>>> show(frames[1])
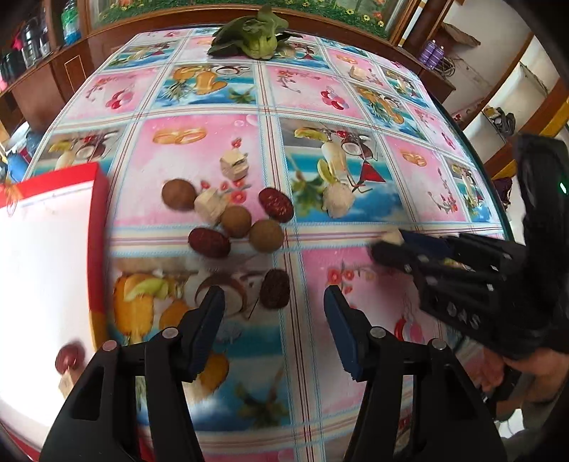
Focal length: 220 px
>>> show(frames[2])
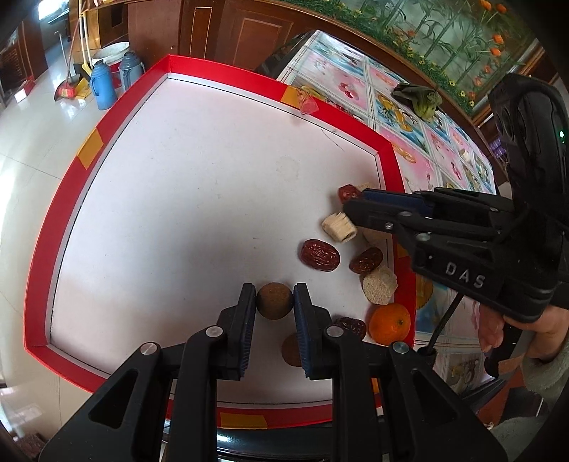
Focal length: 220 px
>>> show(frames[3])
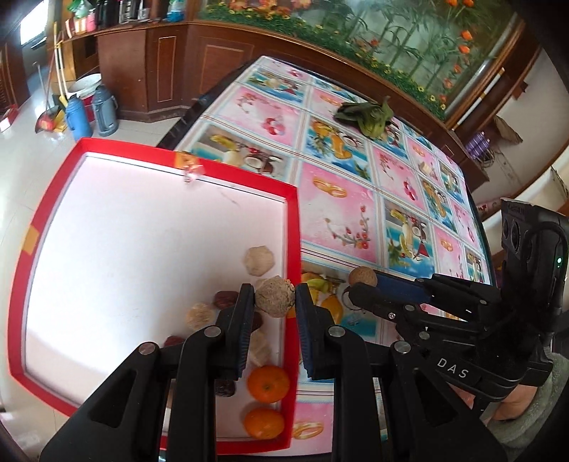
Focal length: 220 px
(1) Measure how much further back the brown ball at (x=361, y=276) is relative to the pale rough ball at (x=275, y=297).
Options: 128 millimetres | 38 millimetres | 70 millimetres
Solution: 38 millimetres
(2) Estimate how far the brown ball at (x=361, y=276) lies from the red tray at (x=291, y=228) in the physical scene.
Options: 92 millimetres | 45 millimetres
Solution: 92 millimetres
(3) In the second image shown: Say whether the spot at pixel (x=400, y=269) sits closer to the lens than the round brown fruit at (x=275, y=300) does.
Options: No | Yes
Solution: No
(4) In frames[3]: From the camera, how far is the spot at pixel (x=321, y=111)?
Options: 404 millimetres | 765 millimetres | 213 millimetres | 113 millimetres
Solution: 404 millimetres
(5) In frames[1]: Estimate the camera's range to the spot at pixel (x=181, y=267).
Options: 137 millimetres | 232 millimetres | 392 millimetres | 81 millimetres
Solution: 137 millimetres
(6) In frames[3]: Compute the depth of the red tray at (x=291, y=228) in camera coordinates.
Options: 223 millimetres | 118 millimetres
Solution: 223 millimetres
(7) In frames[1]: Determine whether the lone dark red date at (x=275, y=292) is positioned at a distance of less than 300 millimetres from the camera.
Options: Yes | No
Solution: Yes
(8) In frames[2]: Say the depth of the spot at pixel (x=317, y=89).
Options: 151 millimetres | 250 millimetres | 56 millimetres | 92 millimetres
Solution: 250 millimetres
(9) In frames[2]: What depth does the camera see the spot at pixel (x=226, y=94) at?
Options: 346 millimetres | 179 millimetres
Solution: 179 millimetres
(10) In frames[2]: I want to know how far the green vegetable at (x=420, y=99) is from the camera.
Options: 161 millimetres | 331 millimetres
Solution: 331 millimetres
